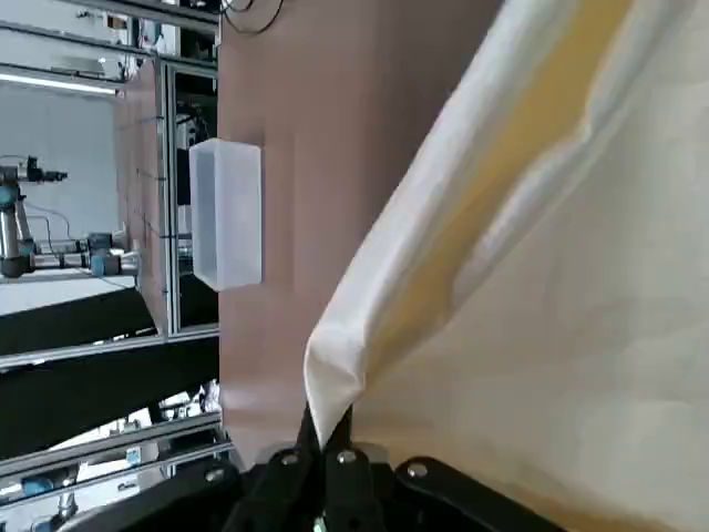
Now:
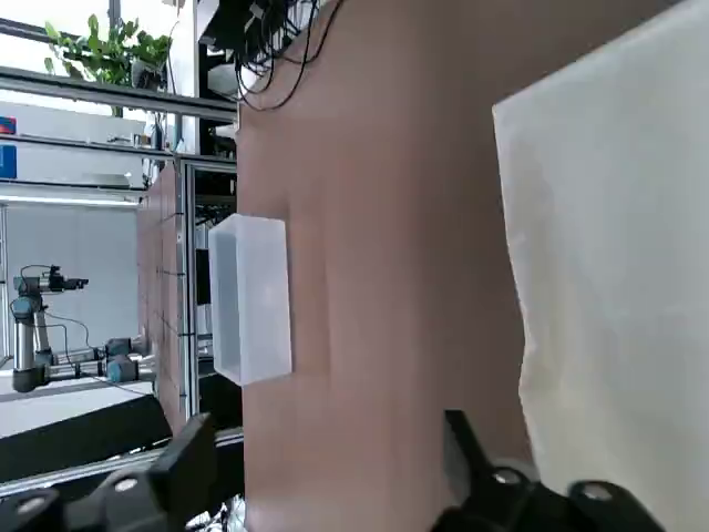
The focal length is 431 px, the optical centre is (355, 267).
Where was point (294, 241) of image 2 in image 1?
[268, 167]
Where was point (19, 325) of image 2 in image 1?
[1, 214]
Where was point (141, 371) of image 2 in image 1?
[123, 266]
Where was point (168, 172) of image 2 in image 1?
[147, 69]
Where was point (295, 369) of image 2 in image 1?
[264, 279]
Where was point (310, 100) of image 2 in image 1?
[288, 34]
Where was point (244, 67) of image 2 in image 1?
out of view
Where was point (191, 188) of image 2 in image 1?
[171, 91]
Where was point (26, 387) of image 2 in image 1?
[12, 273]
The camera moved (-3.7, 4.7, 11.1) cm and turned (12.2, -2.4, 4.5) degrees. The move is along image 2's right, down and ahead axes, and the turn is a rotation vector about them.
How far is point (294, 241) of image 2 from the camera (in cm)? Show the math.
Same point in image 1: (268, 167)
Lens distortion: small
Without the rotation = (268, 167) rotated by (-12.2, 2.4, -4.5) degrees = (285, 267)
Parallax in y = 267 - 241 = 26 px
Pixels from centre = 267 - 267 = 0 px
Depth = (focal length × move down - pixels from centre × move ahead) / parallax = (431 × 4.7 - 0 × 11.1) / 26 = (2025.7 - 0) / 26 = 2025.7 / 26 = 77.9 cm
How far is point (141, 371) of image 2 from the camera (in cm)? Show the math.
Same point in image 1: (123, 266)
Lens distortion: small
Without the rotation = (123, 266) rotated by (-12.2, 2.4, -4.5) degrees = (144, 376)
Parallax in y = 376 - 371 = 5 px, too small to triangulate
Depth ≈ 218.0 cm
